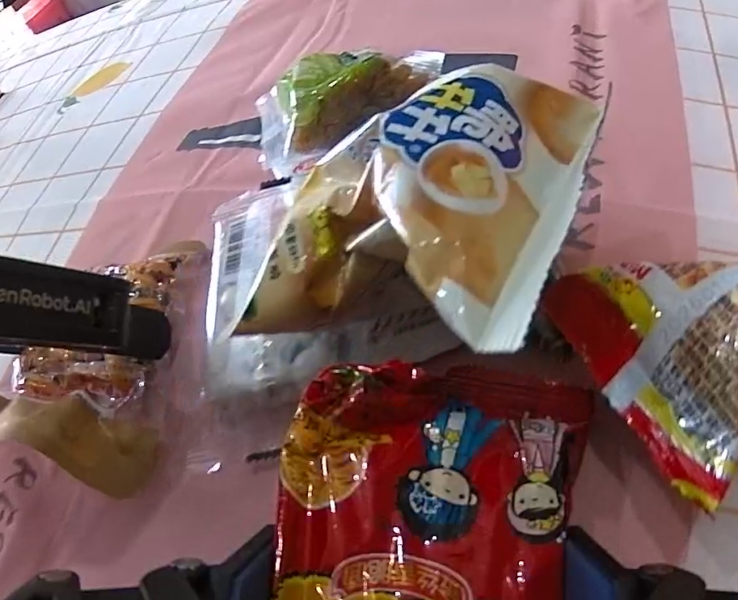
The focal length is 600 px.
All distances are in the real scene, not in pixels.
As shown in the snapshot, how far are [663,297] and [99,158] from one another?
1.087 feet

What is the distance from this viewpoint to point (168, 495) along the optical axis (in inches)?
7.71

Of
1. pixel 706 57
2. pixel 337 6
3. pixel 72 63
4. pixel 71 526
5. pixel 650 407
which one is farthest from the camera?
pixel 72 63

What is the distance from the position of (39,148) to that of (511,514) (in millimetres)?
420

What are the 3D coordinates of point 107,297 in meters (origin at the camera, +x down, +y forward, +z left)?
(-0.003, 0.176, 0.081)

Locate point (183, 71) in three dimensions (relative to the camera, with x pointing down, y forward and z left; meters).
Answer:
(-0.160, 0.384, 0.129)

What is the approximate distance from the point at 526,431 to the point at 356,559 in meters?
0.048

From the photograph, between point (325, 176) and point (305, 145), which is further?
point (305, 145)

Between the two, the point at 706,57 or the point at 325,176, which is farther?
the point at 706,57

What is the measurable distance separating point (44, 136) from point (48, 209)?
0.110 metres

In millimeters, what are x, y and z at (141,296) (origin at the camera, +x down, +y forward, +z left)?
(-4, 228, 90)

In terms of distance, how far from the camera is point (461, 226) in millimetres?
132

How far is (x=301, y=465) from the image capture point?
133 millimetres

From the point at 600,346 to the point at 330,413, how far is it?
0.247 ft

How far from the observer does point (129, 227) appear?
0.292 meters

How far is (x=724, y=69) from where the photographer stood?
0.257 metres

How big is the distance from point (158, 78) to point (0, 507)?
29.9 centimetres

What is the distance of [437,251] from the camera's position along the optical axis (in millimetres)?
129

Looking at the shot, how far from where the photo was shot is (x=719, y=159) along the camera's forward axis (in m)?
0.222

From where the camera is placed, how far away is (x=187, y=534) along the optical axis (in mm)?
185

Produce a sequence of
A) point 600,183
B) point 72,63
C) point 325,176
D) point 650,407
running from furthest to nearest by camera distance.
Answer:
point 72,63 → point 600,183 → point 325,176 → point 650,407

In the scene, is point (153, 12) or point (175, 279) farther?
point (153, 12)

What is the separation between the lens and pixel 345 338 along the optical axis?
0.187 metres
